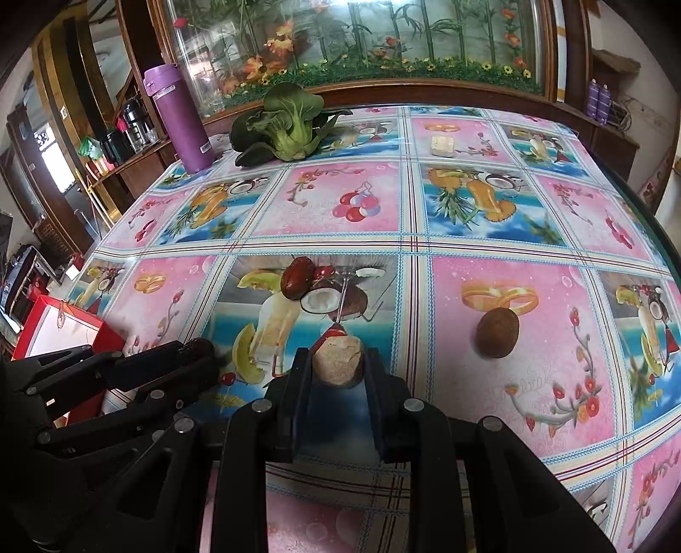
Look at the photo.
Q: Looking from the camera, where would a wedge on the purple bottle at (178, 121) stop it from drifting sideways into the brown nut at (296, 279), left or right?
A: right
Q: In the camera image, which way should you not move to go from the brown nut at (296, 279) toward the purple bottle at (178, 121), right or left?
A: right
